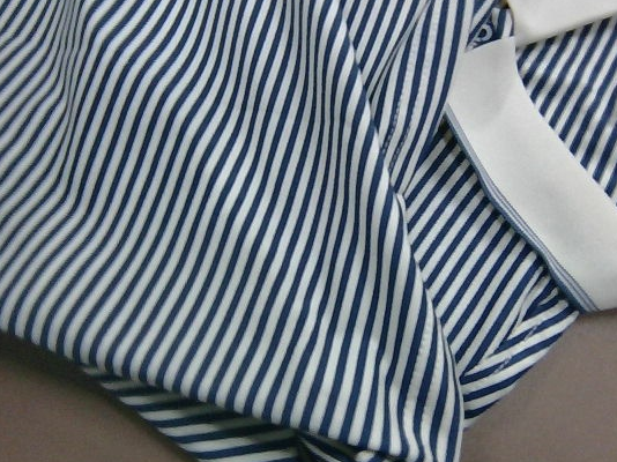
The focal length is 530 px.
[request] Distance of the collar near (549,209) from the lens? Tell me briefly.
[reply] 21.1 cm or so.
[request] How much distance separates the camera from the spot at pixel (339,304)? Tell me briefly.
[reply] 19.4 cm from the camera.
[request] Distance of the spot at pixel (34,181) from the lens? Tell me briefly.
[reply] Maybe 21.1 cm.
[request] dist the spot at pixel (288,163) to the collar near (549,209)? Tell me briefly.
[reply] Somewhere around 10.5 cm.
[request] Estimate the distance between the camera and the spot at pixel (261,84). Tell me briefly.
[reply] 21.9 cm from the camera.
